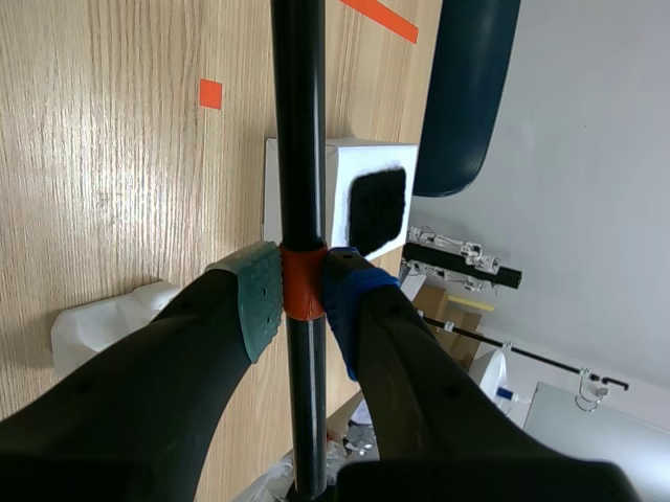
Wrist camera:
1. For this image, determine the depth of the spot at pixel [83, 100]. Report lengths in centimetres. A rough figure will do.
Roughly 23 cm from the viewpoint.
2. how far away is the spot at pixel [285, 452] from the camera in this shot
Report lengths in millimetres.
Looks like 523 mm.
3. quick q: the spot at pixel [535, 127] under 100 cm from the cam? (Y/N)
N
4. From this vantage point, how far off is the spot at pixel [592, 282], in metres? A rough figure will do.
1.74 m from the camera.
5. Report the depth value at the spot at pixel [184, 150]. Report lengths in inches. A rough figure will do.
Close to 12 in.
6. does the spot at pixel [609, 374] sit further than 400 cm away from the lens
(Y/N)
N
